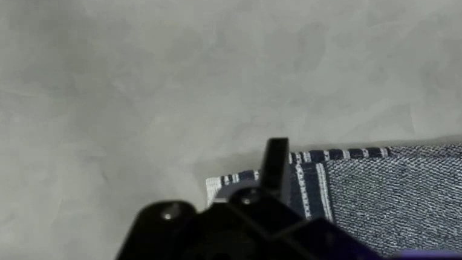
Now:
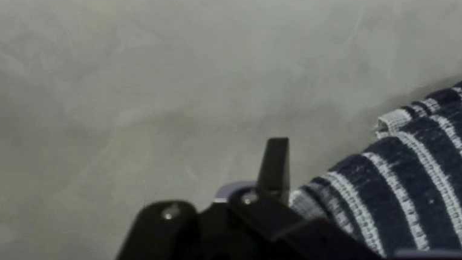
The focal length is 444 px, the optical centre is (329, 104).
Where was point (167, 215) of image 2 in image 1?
on the gripper
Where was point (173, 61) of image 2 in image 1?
[187, 99]
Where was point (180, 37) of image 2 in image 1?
[193, 89]
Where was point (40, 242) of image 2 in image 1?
[114, 159]
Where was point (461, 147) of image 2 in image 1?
[303, 184]
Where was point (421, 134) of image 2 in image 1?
hidden
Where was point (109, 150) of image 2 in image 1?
[149, 130]
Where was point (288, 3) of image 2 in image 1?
[252, 84]
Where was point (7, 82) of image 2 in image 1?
[117, 92]
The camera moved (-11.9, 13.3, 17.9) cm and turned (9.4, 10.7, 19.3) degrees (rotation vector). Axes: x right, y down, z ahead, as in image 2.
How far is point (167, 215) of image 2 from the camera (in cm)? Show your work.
In image 1: it moves with the camera, so can't triangulate
Depth by eye ≈ 10.5 cm
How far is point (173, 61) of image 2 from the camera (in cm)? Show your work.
In image 1: (187, 99)
Lens distortion: small
Without the rotation = (187, 99) rotated by (-9.4, -10.7, -19.3) degrees = (106, 241)
Disparity in y = 241 - 61 = 180 px
Pixels from centre = 241 - 104 = 137 px
Depth = (focal length * move down - pixels from centre * move ahead) / disparity = (444 * 13.3 - 137 * 17.9) / 180 = (5905.2 - 2452.3) / 180 = 3452.9 / 180 = 19.2 cm
